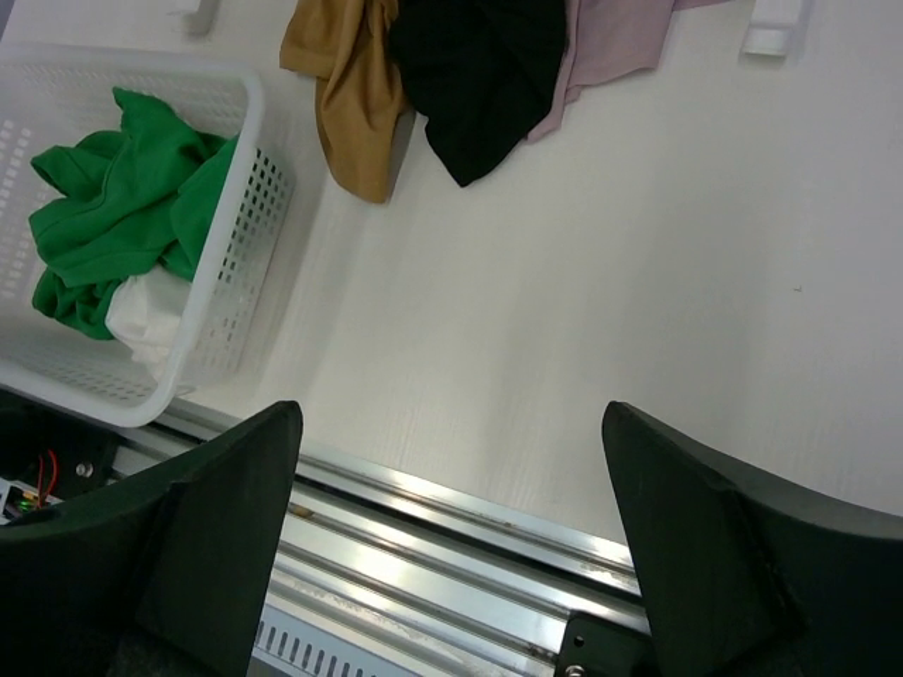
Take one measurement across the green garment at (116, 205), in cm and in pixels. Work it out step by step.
True span ≈ 20.8 cm
Edge pixels: (77, 328), (152, 97)
Span in the image = √((152 - 77)² + (328 - 97)²) = 243 px
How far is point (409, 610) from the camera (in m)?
0.391
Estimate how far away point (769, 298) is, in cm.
35.4
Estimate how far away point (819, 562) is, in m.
0.062
